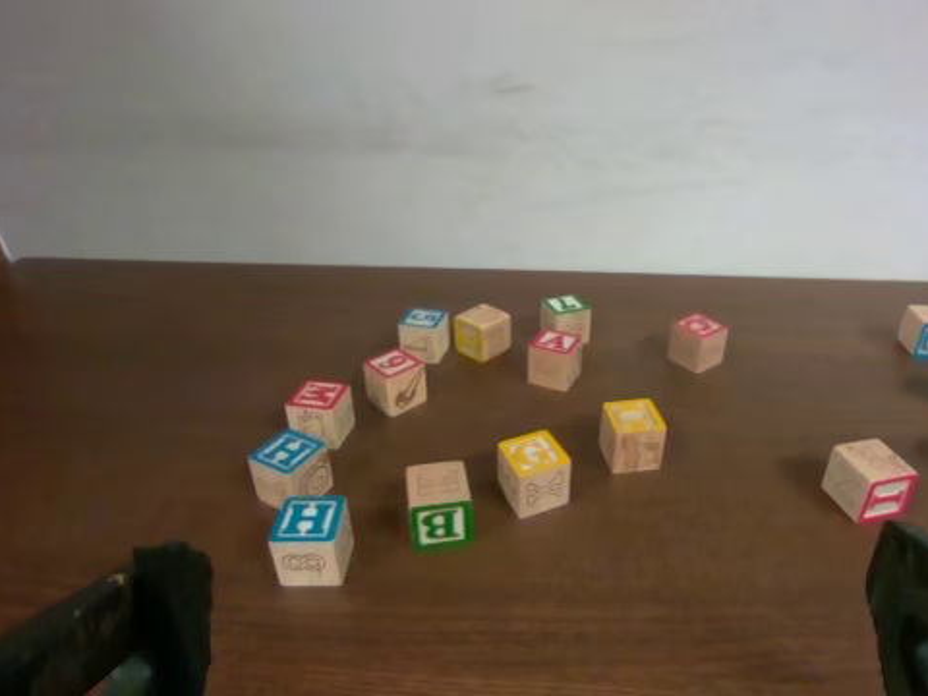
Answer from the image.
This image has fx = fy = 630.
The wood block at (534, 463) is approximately 4.1 cm in width.
